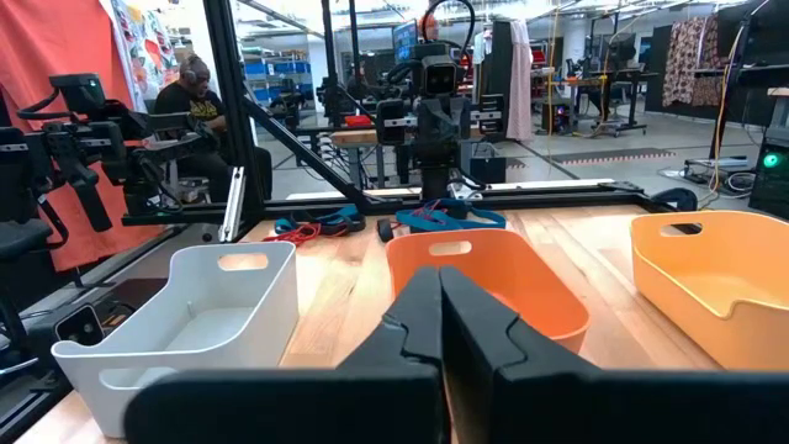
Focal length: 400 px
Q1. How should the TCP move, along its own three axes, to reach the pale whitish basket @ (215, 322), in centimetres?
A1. In the end effector's frame, the offset from the fingertips to the pale whitish basket @ (215, 322) is 20.9 centimetres left, 20.5 centimetres down and 27.8 centimetres forward.

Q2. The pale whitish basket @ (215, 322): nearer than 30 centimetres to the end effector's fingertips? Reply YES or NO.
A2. NO.

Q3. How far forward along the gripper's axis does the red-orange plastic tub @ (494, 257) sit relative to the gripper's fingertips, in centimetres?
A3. 30.5 centimetres or so.

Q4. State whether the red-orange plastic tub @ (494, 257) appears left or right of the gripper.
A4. From what I can see, right.

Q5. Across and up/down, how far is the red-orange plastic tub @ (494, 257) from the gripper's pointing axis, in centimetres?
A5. The gripper should go 10.1 centimetres right and 13.8 centimetres down.

